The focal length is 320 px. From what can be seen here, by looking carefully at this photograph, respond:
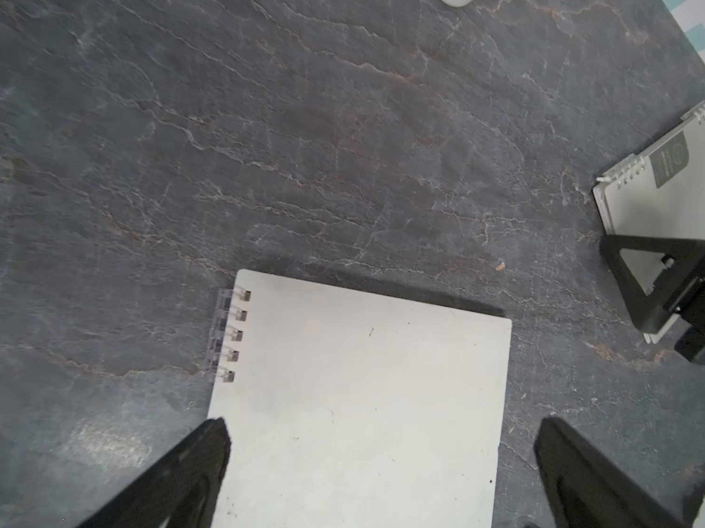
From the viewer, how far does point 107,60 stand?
163 mm

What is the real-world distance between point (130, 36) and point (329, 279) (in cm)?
15.2

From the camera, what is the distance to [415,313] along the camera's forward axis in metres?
0.196

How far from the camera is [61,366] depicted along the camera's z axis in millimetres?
154

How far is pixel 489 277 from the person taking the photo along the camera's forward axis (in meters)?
0.223

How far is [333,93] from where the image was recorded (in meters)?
0.195

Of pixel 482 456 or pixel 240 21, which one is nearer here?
pixel 240 21

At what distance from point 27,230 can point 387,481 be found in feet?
0.715

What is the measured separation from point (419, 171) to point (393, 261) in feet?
0.198

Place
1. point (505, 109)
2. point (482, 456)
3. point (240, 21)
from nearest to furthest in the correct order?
point (240, 21), point (482, 456), point (505, 109)

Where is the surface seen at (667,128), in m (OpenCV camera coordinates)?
(0.319, -0.129, 0.293)

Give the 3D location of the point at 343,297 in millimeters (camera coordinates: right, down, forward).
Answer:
(-4, 18, 185)

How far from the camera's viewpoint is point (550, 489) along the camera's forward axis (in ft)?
0.277

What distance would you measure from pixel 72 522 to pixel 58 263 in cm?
10.9

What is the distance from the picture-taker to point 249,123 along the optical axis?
0.592ft

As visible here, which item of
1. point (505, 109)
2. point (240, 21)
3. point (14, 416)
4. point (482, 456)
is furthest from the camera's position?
point (505, 109)

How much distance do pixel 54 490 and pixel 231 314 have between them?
0.100m

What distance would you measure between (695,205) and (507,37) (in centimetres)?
27.0

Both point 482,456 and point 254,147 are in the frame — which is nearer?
point 254,147

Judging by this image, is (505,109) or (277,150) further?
(505,109)

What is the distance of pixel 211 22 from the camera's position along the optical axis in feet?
0.580

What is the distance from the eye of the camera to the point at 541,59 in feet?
0.806

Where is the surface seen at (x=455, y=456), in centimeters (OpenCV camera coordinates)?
(6.8, 11.8, 20.3)
